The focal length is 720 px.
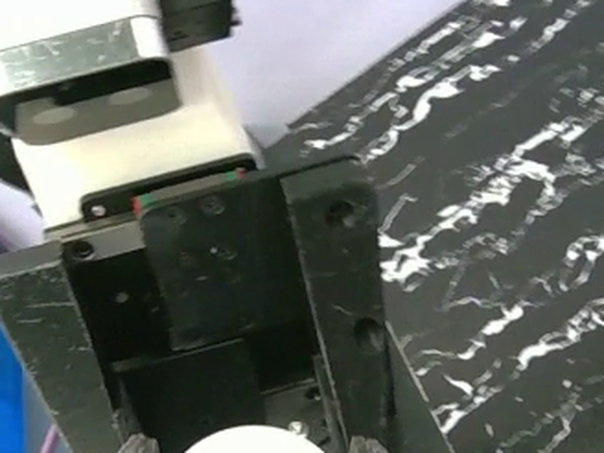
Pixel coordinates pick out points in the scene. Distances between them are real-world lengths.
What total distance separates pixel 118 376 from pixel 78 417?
0.77 inches

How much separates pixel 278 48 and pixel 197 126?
0.599m

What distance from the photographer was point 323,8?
0.754 meters

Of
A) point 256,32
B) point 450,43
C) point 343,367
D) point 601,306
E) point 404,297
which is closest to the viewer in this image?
point 343,367

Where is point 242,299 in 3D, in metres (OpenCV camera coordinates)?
(-0.017, 0.021, 0.206)

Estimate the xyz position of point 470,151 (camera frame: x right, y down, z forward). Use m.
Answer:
(0.128, -0.056, 0.564)

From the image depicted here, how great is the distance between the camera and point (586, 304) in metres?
0.447

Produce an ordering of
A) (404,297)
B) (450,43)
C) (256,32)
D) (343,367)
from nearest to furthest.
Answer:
1. (343,367)
2. (404,297)
3. (450,43)
4. (256,32)

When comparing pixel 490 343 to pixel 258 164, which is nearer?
pixel 258 164

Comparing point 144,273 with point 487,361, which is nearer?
point 144,273

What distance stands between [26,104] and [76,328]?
5.7cm

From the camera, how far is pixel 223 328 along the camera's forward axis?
0.208m

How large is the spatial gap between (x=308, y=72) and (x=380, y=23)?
90 millimetres

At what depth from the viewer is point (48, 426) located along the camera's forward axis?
0.637 meters

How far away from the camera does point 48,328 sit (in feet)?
0.593

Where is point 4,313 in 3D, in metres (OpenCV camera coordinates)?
(-0.076, 0.022, 0.178)

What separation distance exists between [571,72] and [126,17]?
0.470m

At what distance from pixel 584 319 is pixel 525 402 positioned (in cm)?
6.3

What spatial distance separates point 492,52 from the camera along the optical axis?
61.2 cm

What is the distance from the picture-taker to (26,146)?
188 millimetres

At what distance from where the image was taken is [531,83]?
0.570 meters

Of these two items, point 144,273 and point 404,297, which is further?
point 404,297

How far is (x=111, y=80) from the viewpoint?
163mm
